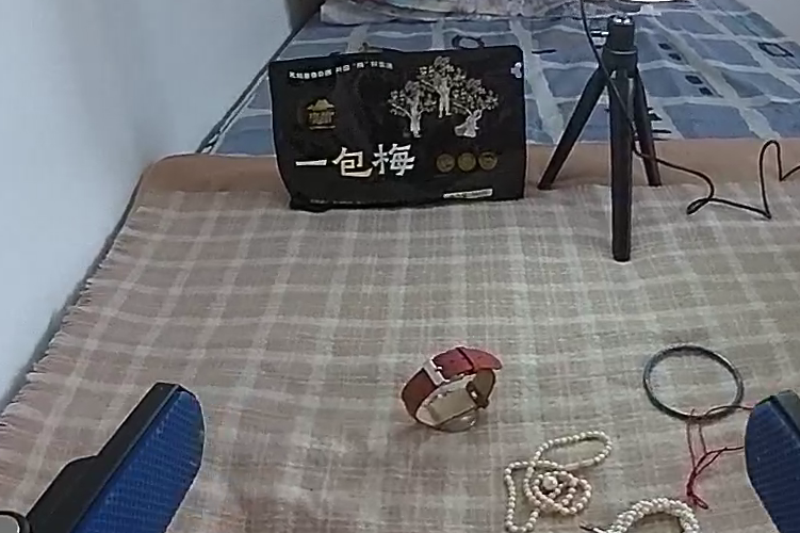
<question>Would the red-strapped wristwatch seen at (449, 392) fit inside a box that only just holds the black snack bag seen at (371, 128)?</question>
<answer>yes</answer>
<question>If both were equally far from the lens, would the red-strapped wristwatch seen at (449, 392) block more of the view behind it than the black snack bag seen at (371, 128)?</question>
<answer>no</answer>
